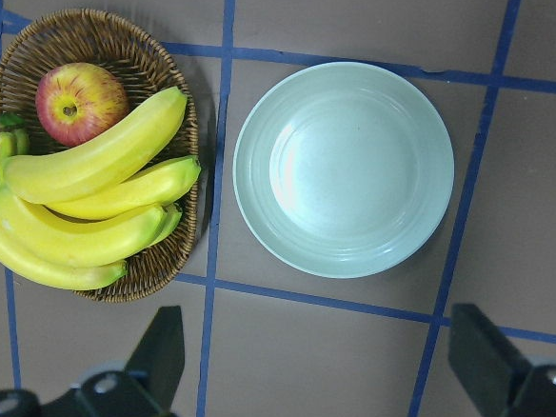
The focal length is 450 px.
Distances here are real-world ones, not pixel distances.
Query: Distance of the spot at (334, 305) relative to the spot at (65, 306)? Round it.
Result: That's roughly 31 cm.
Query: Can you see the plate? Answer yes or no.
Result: Yes
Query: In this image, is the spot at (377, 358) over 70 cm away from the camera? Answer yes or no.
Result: No
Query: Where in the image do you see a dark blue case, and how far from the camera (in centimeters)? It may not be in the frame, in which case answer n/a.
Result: n/a
